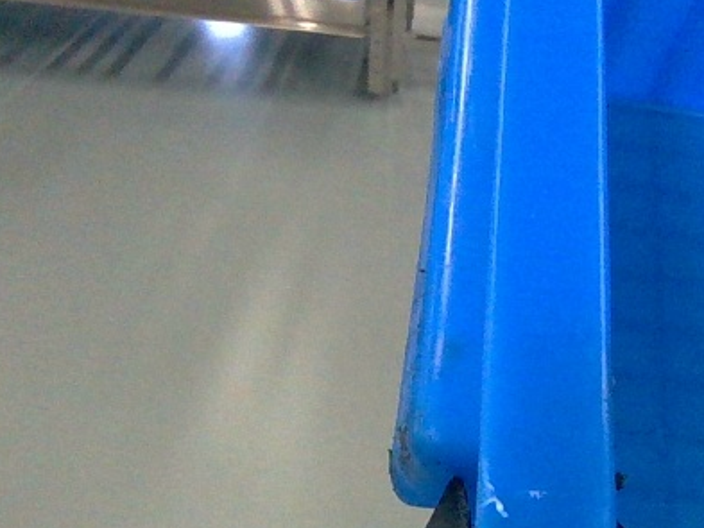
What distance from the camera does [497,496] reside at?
74 millimetres

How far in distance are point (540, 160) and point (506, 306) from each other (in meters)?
0.021

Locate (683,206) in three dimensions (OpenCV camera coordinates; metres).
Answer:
(0.131, -0.023, 0.276)

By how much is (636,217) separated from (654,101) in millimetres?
51

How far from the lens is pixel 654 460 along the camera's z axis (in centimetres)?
23.5

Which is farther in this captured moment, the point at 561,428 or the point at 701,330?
the point at 701,330

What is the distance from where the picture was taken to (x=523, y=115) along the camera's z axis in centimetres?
9.7

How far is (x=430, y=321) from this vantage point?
91 millimetres

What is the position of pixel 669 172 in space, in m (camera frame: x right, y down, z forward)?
(0.128, -0.038, 0.283)

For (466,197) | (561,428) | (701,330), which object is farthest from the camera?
(701,330)

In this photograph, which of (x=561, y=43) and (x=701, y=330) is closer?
(x=561, y=43)

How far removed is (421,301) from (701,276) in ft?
0.667

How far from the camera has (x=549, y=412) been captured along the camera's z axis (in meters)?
0.078

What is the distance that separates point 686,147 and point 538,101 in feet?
0.719

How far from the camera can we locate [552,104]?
0.320ft

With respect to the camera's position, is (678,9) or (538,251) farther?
(678,9)

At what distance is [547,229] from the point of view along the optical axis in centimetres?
8.8

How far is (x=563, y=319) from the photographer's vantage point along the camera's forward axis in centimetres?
8.3

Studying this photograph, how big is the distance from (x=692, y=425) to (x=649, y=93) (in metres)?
0.138

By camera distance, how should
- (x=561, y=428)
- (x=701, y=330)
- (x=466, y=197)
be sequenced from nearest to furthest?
(x=561, y=428), (x=466, y=197), (x=701, y=330)

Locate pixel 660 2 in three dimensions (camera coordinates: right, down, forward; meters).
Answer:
(0.109, -0.093, 0.253)

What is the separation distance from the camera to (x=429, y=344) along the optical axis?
88mm
